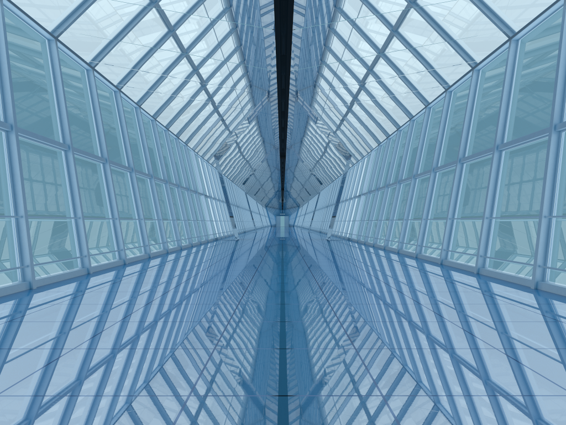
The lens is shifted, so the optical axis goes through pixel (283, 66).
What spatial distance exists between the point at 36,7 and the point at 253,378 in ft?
23.9

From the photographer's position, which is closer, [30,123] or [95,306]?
[95,306]

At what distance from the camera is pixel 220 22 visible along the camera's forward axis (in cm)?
705

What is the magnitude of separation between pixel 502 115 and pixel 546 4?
2320 mm

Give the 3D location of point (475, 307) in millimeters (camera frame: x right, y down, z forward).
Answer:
(2048, 2566, 4990)

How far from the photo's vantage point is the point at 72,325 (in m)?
4.11

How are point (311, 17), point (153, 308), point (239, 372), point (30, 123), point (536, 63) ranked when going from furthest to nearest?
point (536, 63) > point (30, 123) > point (311, 17) > point (153, 308) > point (239, 372)

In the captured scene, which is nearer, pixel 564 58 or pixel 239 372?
pixel 239 372

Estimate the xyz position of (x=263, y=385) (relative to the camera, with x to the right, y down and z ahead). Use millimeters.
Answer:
(-109, 1767, 2592)

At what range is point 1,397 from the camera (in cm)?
243

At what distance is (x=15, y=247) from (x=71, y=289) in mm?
54623

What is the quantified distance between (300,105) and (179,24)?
5023 millimetres

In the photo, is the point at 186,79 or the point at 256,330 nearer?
the point at 256,330

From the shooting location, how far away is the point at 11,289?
235 inches

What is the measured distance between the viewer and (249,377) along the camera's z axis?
273 cm

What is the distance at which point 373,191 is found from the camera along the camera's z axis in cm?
2123

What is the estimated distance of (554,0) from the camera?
26.1 ft

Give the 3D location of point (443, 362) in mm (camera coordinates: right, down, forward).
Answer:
(1041, 1914, 3033)

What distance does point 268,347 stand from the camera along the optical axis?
3381 mm

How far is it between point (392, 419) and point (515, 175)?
32.8 metres

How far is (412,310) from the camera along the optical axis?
4.80 m

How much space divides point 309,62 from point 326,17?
1928 millimetres

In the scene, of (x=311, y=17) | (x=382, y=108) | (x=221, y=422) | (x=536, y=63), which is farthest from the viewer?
(x=536, y=63)
